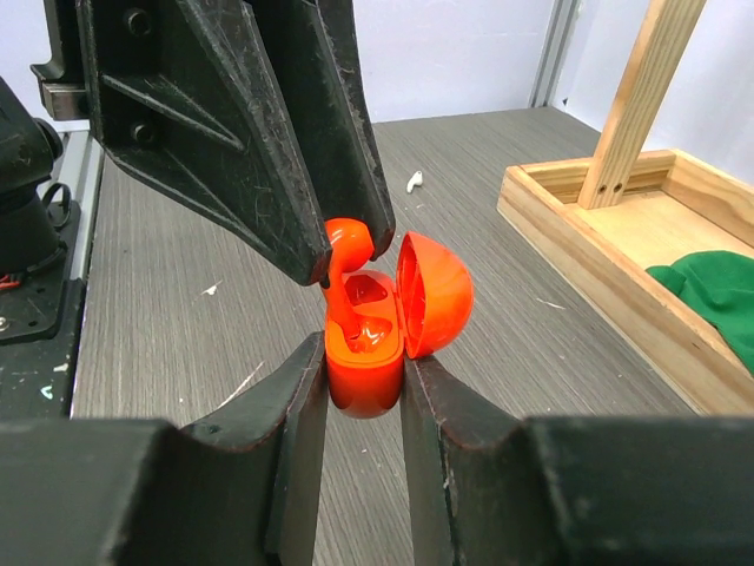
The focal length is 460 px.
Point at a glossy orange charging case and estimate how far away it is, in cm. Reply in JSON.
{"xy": [378, 318], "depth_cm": 12.7}
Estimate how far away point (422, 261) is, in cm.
12.1
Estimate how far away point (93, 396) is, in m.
0.307
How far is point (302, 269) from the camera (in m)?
0.116
